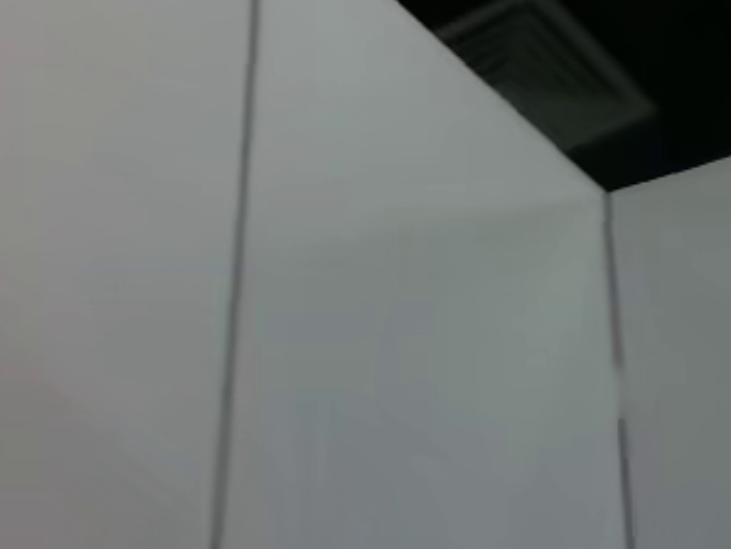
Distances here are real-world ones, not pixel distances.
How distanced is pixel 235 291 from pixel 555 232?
35.1 cm

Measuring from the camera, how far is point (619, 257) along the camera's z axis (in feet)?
3.509

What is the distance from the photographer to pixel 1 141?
631 millimetres

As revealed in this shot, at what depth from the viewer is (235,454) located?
2.253 feet

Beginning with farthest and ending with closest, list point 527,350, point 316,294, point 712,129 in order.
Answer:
point 712,129 > point 527,350 > point 316,294

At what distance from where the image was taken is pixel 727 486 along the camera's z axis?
95.4 cm

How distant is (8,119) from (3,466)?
0.485ft

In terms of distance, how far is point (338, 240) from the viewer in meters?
0.802

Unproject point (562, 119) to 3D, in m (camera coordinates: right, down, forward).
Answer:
(0.354, -0.280, 2.694)

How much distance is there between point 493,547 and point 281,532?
18.3 cm

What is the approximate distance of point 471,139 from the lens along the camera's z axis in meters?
0.955

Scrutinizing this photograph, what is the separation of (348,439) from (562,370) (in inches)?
9.71

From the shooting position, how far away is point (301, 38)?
0.830 m

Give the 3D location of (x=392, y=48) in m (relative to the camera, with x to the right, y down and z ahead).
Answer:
(0.017, -0.135, 0.907)

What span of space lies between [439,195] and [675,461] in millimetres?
248

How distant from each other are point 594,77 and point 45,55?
6.682ft

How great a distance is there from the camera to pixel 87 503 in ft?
1.996

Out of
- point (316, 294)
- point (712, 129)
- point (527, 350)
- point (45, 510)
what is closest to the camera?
point (45, 510)

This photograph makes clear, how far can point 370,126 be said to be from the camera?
0.860 meters

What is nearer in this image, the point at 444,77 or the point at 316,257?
the point at 316,257

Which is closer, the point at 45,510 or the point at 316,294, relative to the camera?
the point at 45,510

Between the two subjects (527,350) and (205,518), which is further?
(527,350)

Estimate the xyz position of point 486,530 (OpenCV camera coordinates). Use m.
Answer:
(0.067, 0.144, 0.835)
